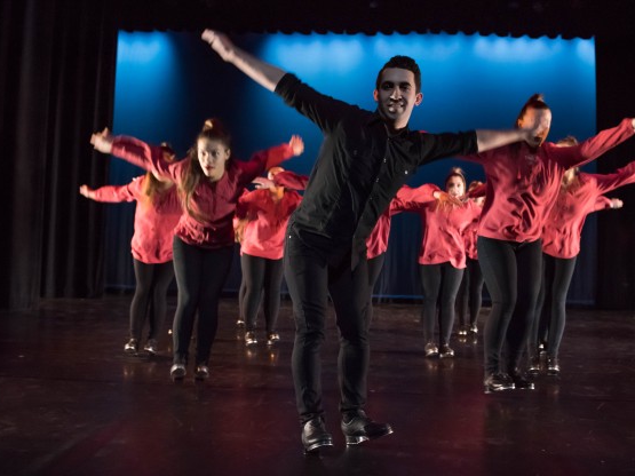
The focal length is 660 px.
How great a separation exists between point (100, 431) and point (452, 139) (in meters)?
1.87

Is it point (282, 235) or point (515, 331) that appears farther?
point (282, 235)

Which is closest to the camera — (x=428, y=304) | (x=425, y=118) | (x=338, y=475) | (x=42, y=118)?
(x=338, y=475)

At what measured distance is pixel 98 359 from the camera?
4.51 meters

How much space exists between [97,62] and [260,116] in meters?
2.48

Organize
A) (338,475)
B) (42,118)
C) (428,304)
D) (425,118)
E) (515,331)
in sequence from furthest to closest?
1. (425,118)
2. (42,118)
3. (428,304)
4. (515,331)
5. (338,475)

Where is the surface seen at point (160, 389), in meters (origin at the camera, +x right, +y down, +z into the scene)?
(-0.84, 0.82, 3.60)

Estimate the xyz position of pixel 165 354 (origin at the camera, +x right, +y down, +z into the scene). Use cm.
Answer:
(-109, 84, 483)

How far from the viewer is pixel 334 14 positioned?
8711mm

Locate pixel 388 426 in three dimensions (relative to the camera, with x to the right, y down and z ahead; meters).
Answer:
(0.29, 0.76, 2.66)

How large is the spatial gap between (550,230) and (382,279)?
5722 millimetres

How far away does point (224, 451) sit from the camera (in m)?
2.50

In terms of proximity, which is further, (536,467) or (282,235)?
(282,235)

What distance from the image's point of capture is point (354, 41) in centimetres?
987

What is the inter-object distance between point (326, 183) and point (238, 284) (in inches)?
309

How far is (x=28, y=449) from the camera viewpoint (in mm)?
2526

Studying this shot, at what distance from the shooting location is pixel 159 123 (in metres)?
10.3

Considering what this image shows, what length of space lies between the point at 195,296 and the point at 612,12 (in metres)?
7.45

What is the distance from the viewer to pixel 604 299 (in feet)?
30.1

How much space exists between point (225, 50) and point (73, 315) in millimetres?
5564

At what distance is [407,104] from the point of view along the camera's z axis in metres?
2.52

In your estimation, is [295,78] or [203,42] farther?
[203,42]

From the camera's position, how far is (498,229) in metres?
3.52
